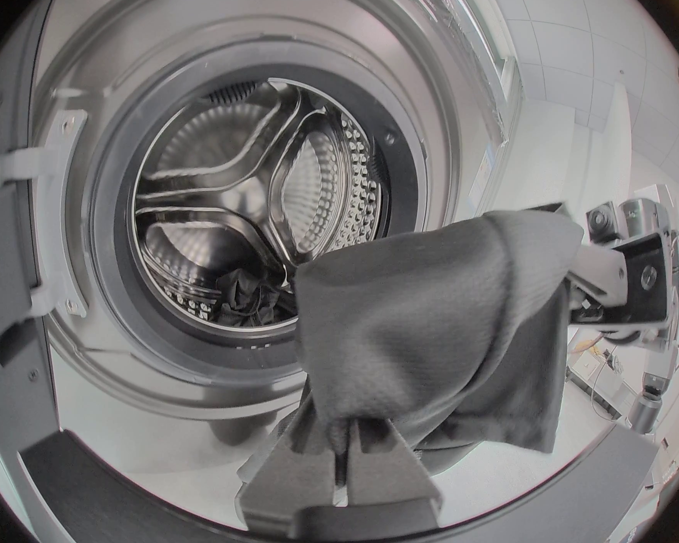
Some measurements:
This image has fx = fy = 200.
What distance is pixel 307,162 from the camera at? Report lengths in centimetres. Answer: The z-distance from the camera to pixel 307,162 is 41.0cm.
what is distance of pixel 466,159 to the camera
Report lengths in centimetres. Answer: From the lens, pixel 466,159 is about 22.1cm away.
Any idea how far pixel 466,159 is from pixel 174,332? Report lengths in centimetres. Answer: The distance of pixel 466,159 from pixel 174,332 is about 40.1cm.
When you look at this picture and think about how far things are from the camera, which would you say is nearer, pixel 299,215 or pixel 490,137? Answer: When pixel 299,215 and pixel 490,137 are compared by distance to the camera, the closer is pixel 490,137.
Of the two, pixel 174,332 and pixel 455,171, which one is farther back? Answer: Given pixel 174,332 and pixel 455,171, the farther one from the lens is pixel 455,171.
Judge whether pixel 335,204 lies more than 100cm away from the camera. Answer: no
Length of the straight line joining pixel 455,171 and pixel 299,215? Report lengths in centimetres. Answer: From pixel 455,171 to pixel 299,215 it is 34.6cm.
